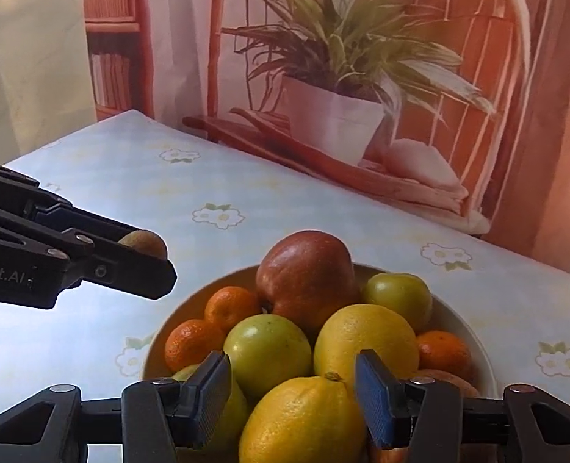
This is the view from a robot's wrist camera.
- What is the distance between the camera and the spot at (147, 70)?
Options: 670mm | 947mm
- 670mm
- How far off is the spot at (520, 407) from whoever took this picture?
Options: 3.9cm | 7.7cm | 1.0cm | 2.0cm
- 7.7cm
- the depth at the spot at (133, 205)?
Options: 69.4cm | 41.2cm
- 41.2cm
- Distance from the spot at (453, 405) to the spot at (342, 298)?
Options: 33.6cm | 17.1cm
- 17.1cm
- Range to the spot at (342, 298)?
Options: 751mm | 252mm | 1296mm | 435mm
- 252mm
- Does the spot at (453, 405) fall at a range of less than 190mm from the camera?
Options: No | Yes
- Yes
